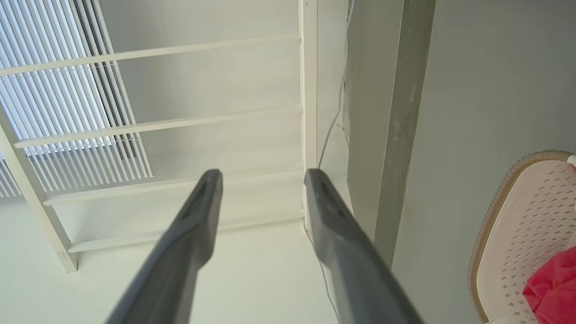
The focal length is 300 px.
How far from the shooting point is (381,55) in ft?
2.43

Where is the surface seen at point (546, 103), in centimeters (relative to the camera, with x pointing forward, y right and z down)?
(45.4, 37.3, -8.5)

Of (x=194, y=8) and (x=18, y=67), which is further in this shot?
(x=194, y=8)

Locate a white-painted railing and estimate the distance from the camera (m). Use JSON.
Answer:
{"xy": [141, 52], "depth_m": 0.676}

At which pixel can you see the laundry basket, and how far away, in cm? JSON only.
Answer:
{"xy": [519, 222], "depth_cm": 40.4}

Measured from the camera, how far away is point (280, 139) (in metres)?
1.13

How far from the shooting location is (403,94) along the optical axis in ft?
2.36

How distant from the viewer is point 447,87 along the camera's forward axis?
0.65 m

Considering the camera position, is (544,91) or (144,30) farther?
(144,30)

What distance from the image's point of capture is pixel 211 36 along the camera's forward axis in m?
0.92

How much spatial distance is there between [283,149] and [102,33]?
70.4 cm

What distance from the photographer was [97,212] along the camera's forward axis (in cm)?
98.0

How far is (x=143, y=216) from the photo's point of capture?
99.9cm

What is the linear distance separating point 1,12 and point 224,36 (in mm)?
598

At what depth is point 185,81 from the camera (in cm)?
96.4

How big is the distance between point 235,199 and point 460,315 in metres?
0.71

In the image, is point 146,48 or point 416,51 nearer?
point 416,51

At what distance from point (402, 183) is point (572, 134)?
445 millimetres

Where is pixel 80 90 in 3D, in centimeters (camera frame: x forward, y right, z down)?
(77.0, -59.5, -20.5)
